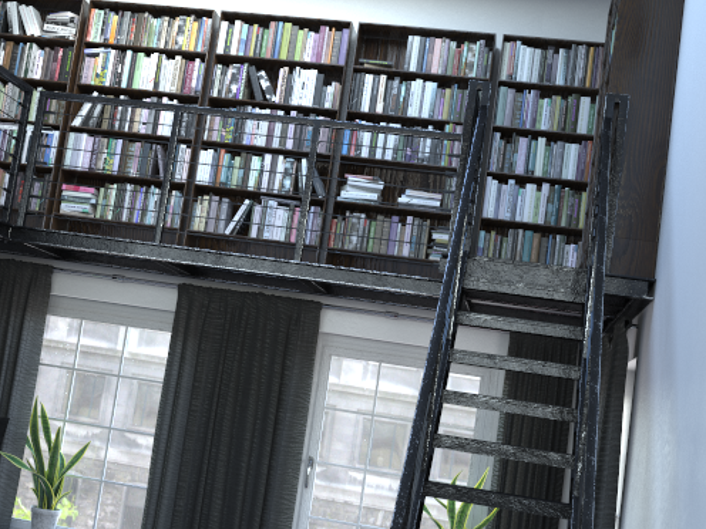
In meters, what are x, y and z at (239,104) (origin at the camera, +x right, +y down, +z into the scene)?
(-0.73, -1.03, 8.05)

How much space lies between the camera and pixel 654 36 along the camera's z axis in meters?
5.93

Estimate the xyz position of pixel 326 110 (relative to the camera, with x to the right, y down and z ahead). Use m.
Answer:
(-0.17, -0.97, 7.88)

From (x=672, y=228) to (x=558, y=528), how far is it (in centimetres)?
292

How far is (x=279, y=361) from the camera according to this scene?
785cm

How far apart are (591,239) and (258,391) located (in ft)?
9.23

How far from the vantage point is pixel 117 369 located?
8.26 metres

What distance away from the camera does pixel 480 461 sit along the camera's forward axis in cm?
788

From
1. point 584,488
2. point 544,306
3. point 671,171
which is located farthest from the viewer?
point 544,306

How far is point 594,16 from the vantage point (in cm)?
802

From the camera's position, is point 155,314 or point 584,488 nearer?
point 584,488

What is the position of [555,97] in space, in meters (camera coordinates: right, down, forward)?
(1.22, -1.01, 7.72)

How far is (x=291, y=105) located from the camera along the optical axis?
790cm

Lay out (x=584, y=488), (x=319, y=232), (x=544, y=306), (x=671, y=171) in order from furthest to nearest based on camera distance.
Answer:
(x=319, y=232) → (x=544, y=306) → (x=671, y=171) → (x=584, y=488)

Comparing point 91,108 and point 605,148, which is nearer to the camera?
point 605,148

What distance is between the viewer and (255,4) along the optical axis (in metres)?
8.31

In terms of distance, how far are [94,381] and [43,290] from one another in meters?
0.69

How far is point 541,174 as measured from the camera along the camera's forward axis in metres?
7.68

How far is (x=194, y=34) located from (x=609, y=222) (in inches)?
134

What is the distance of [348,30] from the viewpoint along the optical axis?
793 centimetres

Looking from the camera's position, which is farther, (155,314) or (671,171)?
(155,314)

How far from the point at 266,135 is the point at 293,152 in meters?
0.70

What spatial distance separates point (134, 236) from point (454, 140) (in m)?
2.34
